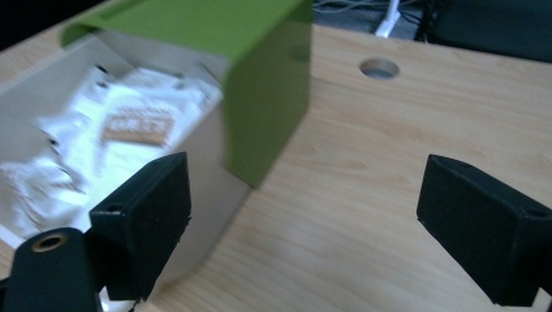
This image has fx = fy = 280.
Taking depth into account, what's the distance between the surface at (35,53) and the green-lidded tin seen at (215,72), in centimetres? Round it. 42 cm or so.
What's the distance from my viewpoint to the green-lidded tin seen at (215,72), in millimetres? Estimated at 201 mm.
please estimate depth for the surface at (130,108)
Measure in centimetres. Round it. Estimated at 19 cm.
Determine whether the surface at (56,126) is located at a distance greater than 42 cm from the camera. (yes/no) no
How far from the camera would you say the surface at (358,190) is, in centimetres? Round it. 25 cm or so.
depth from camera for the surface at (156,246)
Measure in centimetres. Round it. 7 cm.
